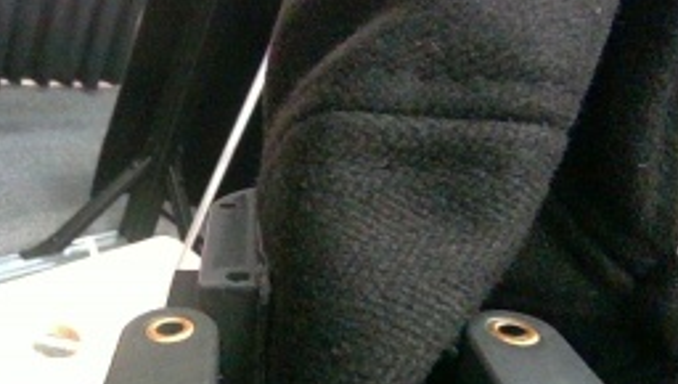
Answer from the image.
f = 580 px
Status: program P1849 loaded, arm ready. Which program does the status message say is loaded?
Program P1849
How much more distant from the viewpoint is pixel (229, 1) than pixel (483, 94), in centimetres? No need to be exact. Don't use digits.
one hundred eighteen centimetres
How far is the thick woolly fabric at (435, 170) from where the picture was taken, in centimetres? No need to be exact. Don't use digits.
eight centimetres
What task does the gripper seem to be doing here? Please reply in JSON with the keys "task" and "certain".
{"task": "possibly handling or approaching a piece of dark fabric", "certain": false}
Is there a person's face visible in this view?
No, there is no face in view.
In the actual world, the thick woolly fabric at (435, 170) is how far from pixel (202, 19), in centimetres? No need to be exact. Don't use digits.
one hundred twenty-eight centimetres
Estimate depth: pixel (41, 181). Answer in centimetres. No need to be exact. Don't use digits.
one hundred sixty-nine centimetres
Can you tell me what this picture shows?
A close-up of dark, textured cloth behind two dark gripper fingers with brass-coloured rings, with a white surface and grey flooring off to the left.
